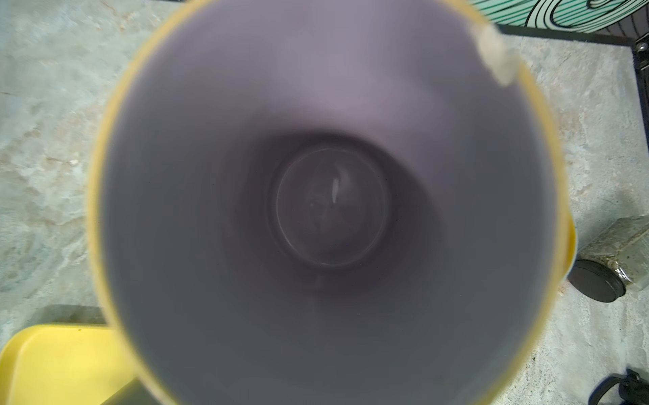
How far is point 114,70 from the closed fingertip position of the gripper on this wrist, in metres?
0.385

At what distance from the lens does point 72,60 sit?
0.922 feet

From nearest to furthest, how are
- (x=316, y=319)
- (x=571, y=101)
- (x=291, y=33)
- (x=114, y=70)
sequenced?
1. (x=291, y=33)
2. (x=316, y=319)
3. (x=114, y=70)
4. (x=571, y=101)

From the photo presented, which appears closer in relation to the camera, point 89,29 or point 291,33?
point 291,33

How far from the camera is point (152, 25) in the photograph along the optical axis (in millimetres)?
295

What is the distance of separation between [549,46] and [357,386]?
1.543 feet

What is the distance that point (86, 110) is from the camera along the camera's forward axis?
0.272m

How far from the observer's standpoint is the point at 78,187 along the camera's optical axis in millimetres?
258

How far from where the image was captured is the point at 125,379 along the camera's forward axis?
22.8 cm

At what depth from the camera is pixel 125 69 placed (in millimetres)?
283

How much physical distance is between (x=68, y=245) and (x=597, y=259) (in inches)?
22.55

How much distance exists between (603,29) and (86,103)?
2.381 feet

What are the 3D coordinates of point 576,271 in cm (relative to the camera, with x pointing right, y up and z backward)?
(27.6, -7.7, -25.9)

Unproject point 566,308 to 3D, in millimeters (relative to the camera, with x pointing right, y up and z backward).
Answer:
(273, -120, -267)

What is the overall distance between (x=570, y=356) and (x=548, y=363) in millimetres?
28

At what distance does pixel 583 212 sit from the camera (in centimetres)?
28.7

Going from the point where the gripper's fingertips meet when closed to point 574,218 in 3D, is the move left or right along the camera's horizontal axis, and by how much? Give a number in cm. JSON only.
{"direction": "right", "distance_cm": 30.2}

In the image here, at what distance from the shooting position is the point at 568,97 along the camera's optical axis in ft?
1.024

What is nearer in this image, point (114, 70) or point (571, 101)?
point (114, 70)

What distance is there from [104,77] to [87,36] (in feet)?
0.195

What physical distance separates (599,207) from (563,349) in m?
0.172

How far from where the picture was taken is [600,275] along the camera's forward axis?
0.240 meters

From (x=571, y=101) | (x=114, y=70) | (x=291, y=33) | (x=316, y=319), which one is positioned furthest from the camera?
(x=571, y=101)

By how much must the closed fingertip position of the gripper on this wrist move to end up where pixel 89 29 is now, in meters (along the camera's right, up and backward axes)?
(-0.308, 0.251, -0.194)

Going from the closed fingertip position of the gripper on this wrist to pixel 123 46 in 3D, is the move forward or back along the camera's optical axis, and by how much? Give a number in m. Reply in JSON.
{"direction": "forward", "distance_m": 0.194}

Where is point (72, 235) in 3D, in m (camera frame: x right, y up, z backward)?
(-0.286, -0.037, -0.249)
